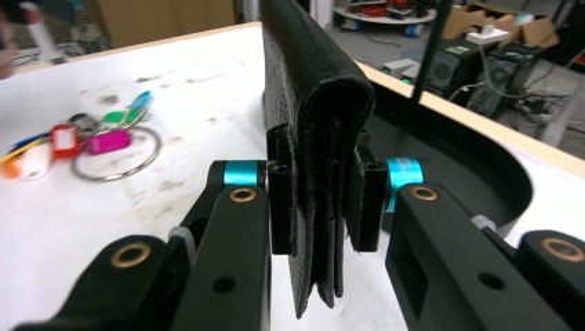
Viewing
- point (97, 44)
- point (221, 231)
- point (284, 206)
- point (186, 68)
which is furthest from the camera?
point (97, 44)

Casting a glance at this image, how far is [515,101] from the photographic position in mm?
1579

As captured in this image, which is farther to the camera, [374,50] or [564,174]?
[374,50]

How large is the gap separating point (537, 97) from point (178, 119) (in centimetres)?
208.1

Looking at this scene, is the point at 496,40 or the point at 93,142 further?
the point at 496,40

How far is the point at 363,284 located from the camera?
208 millimetres

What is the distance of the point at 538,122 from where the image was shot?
156.2 cm

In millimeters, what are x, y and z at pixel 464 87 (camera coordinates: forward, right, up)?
(1457, 845, 385)

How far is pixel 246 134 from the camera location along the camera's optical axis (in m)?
0.35

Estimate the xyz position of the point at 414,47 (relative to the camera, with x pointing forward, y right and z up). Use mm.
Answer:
(2363, 976, 941)

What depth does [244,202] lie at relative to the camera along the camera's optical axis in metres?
0.07

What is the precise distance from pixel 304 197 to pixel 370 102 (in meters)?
0.04

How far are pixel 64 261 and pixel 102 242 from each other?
0.03 m

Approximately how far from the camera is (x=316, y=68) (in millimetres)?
88

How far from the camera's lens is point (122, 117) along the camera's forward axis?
362 millimetres

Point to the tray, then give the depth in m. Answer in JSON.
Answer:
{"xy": [497, 177], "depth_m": 0.287}

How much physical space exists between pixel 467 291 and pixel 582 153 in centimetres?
186.8

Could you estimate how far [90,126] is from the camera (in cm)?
33.8

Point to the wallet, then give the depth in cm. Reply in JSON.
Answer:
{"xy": [313, 138], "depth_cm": 8.7}
